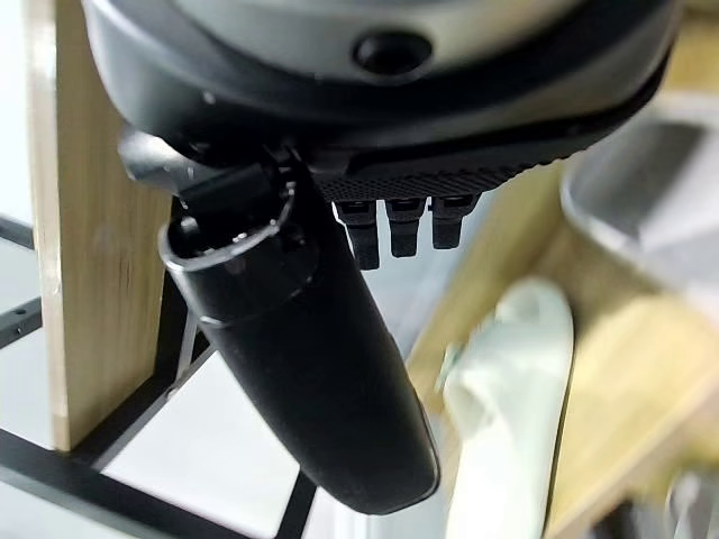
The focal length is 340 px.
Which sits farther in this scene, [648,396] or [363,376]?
[648,396]

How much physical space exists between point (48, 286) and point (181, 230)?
0.688 ft

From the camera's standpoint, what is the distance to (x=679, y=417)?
0.588 feet

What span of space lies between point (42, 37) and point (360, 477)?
219mm

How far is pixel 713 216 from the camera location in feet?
0.553

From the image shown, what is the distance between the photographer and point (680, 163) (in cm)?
19.2

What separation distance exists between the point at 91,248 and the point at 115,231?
17 millimetres

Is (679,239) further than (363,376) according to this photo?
Yes

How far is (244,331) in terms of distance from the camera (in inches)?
2.47

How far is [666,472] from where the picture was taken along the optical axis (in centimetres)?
18.7

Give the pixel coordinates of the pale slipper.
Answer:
(506,382)

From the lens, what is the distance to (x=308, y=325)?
6.5 centimetres

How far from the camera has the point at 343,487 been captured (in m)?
0.088

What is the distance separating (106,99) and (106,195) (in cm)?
5.3

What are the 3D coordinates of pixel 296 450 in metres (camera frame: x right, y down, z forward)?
(-0.015, 0.040, 0.080)

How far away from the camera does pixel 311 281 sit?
6.3 centimetres

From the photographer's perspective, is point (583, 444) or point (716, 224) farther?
point (583, 444)

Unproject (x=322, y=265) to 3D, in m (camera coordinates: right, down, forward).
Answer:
(-0.007, -0.003, 0.064)
